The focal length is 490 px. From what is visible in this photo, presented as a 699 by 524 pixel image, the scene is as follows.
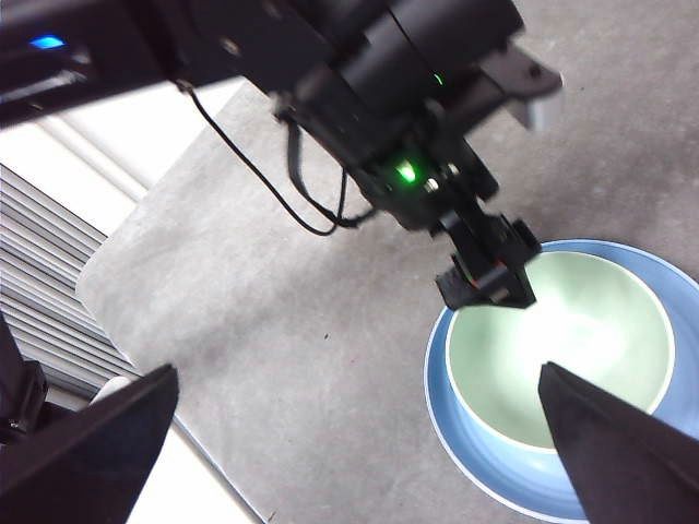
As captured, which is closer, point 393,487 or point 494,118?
point 393,487

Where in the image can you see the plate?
(459,436)

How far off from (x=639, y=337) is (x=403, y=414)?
7.13 inches

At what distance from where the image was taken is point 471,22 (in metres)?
0.178

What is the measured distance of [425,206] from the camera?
0.240 meters

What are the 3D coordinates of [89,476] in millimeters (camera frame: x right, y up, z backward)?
(-49, -39, -89)

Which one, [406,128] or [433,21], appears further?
[406,128]

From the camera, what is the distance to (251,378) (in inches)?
19.43

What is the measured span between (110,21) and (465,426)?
1.059 ft

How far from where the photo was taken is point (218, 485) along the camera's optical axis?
44.7cm

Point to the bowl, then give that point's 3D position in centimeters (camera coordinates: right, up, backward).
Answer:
[567, 338], at (15.6, -5.9, -36.9)

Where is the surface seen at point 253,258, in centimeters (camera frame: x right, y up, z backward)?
(-12.6, 0.3, -59.2)

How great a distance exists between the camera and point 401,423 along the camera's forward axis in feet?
1.299

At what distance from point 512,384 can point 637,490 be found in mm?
290

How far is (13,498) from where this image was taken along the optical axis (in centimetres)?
7.2

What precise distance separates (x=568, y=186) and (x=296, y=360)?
0.980 feet

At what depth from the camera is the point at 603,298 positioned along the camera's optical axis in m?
0.344

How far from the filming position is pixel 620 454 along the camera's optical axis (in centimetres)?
9.0

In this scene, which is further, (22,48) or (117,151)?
(117,151)
